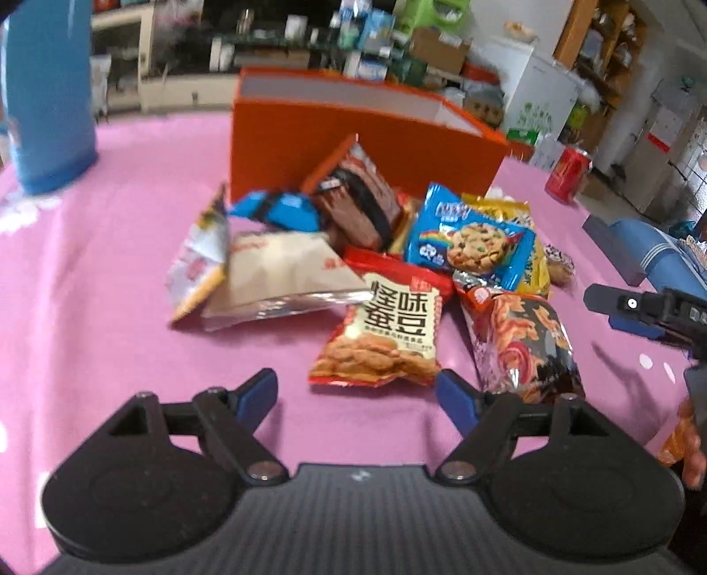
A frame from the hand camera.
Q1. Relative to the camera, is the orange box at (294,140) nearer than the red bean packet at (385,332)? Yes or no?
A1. No.

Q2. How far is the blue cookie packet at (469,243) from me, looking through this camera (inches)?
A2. The blue cookie packet at (469,243) sits about 9.5 inches away.

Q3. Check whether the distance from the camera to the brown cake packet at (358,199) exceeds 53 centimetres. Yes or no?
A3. No.

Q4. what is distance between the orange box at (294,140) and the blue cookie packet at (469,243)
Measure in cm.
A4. Close to 16.8 centimetres.

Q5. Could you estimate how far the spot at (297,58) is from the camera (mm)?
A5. Close to 1261 millimetres.

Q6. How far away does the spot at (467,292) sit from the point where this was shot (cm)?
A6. I'd say 23.1 centimetres.

